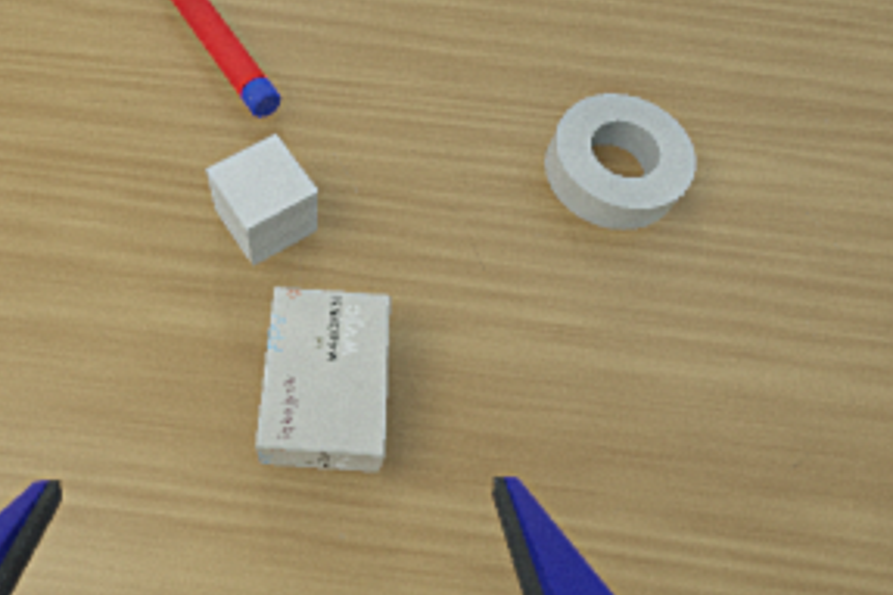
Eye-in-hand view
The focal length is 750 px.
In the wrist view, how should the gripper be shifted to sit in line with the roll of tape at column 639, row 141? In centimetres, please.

Right 15.4 centimeters, up 1.0 centimeters.

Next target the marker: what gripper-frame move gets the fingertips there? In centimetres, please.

Left 4.8 centimeters, up 5.5 centimeters, forward 27.4 centimeters.

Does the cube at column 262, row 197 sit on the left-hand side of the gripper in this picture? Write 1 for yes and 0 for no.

1

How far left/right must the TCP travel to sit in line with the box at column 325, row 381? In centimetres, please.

Right 0.5 centimeters.

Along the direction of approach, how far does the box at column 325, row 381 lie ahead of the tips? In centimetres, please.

13.7 centimeters.

